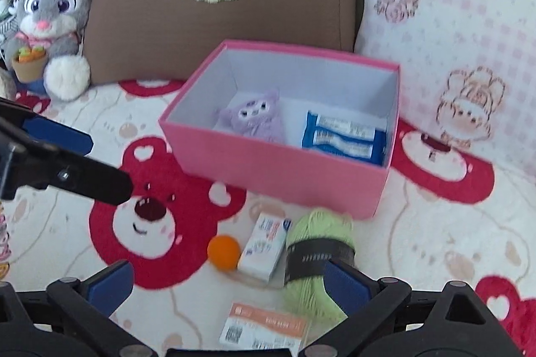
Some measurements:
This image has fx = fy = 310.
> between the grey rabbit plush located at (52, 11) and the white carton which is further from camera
The grey rabbit plush.
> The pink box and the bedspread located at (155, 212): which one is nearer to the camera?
The pink box.
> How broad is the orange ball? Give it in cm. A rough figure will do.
~4 cm.
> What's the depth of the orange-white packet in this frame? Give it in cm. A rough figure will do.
~29 cm.
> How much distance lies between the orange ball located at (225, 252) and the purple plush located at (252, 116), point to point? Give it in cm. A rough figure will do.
~22 cm.
